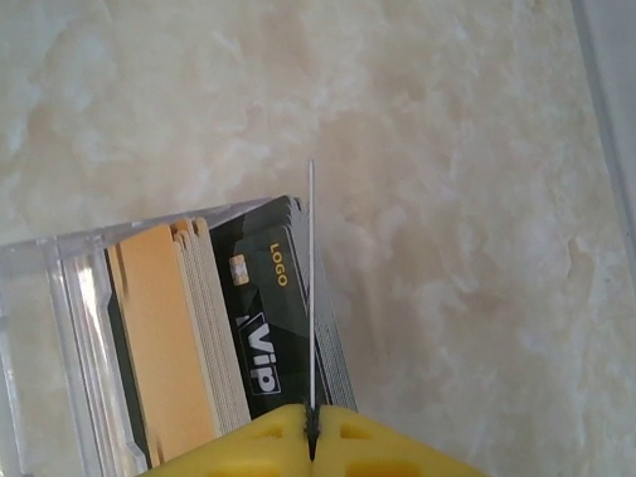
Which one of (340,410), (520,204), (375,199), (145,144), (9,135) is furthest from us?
(520,204)

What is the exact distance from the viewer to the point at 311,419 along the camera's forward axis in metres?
0.084

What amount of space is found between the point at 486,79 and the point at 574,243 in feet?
0.438

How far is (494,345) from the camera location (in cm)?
30.5

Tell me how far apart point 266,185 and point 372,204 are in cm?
6.5

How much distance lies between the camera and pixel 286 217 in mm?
173

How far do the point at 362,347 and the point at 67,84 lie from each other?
0.194m

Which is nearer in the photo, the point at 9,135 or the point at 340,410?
the point at 340,410

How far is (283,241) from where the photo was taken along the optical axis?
172mm

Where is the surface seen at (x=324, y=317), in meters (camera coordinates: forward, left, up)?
(0.171, -0.002, -0.027)

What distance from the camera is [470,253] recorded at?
12.29 inches

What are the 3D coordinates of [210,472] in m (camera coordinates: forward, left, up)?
(0.069, 0.015, -0.033)

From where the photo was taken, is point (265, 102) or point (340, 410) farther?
point (265, 102)

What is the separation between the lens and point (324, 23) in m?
0.301

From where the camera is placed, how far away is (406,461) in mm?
70

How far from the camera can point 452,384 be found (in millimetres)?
285

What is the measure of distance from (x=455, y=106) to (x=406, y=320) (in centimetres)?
15.2

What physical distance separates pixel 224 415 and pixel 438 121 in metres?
0.239

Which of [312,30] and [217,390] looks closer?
[217,390]

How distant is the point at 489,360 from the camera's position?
30.0 cm

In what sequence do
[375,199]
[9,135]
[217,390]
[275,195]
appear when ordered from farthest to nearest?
[375,199] → [275,195] → [9,135] → [217,390]

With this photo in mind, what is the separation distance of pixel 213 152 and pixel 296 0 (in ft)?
0.378

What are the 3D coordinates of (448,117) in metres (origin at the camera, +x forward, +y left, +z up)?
(0.330, -0.087, 0.080)
